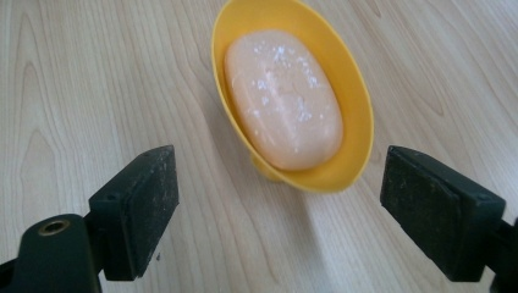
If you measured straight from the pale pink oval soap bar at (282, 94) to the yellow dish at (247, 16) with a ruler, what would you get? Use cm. 5.9 centimetres.
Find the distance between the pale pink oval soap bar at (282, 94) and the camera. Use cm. 14.0 centimetres.
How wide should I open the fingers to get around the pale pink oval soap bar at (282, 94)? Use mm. 54 millimetres.
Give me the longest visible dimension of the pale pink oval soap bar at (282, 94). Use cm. 8.3 centimetres.
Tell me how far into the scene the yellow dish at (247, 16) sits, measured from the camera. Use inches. 6.3 inches.
